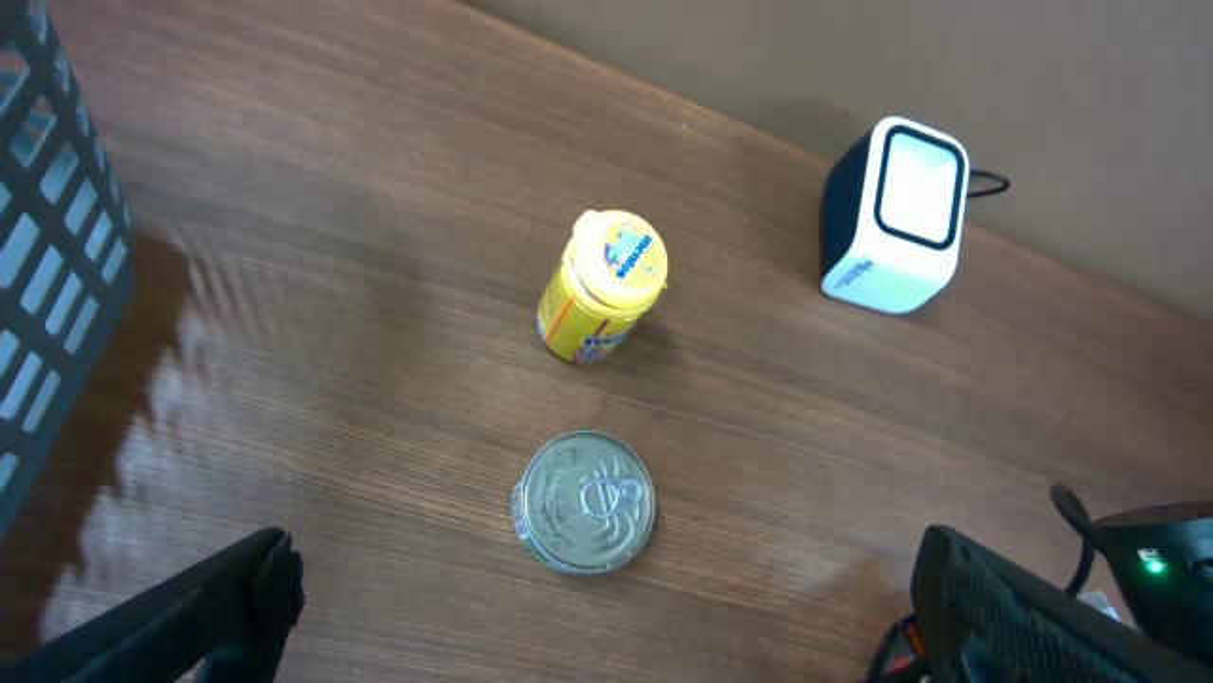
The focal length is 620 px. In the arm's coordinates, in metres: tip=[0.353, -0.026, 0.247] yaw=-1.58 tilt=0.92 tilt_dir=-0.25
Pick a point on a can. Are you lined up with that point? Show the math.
Can: at (609, 277)
Going straight down, the gripper lands at: (456, 603)
Gap right in the image ≈ 0.052 m
Gap up in the image ≈ 0.150 m
Image right, in the arm's axes = (cos(yaw), sin(yaw)) = (cos(-1.58), sin(-1.58)) = (-0.009, -1.000)
Image up, in the arm's axes = (-sin(yaw), cos(yaw)) = (1.000, -0.009)
Move = gap right × image right + gap up × image up = 0.052 × (-0.009, -1.000) + 0.150 × (1.000, -0.009) = (0.150, -0.053) m
Target = tip + move = (0.353, -0.026) + (0.150, -0.053) = (0.503, -0.079) m
Length of the move = √(0.150² + (-0.053)²) = 0.159 m
Lined up (within 0.02 m)? 0.159 ≥ 0.02, so no
